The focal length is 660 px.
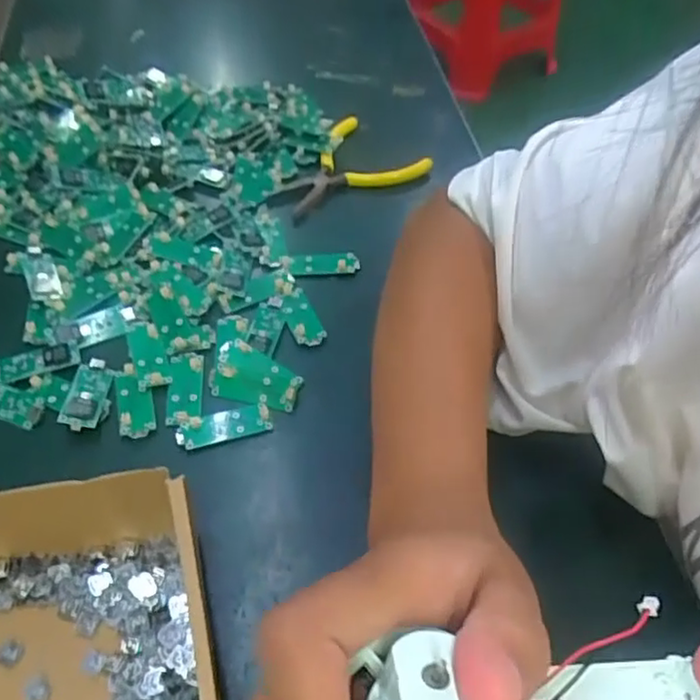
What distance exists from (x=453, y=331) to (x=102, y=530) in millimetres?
191

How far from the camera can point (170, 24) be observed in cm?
136.8

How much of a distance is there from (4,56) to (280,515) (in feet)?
1.660

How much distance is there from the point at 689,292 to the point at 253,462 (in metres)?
0.221

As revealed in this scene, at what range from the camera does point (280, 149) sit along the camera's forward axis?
54.1 cm

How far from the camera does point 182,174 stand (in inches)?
20.03

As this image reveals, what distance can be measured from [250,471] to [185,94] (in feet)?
1.078

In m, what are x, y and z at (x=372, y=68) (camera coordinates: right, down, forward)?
(0.022, -0.261, 0.656)

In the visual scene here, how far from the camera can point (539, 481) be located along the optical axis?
1.134ft

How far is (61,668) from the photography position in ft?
0.878

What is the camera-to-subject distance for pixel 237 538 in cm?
31.8

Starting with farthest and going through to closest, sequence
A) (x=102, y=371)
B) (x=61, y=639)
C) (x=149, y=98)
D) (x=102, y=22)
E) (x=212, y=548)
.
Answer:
(x=102, y=22)
(x=149, y=98)
(x=102, y=371)
(x=212, y=548)
(x=61, y=639)

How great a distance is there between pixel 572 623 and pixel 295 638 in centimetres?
25.5

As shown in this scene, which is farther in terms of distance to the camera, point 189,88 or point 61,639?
point 189,88

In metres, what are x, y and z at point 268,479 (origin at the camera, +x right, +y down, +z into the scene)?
(-0.043, 0.069, 0.342)

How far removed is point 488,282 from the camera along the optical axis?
0.333 meters

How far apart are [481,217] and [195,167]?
0.259m

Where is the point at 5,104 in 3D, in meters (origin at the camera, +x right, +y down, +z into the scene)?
(-0.267, -0.187, 0.542)

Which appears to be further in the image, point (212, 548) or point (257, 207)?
point (257, 207)

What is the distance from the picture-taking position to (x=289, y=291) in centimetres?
43.0

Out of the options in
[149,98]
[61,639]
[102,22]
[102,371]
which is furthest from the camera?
[102,22]

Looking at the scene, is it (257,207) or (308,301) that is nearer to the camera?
(308,301)

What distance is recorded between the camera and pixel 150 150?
1.688 ft
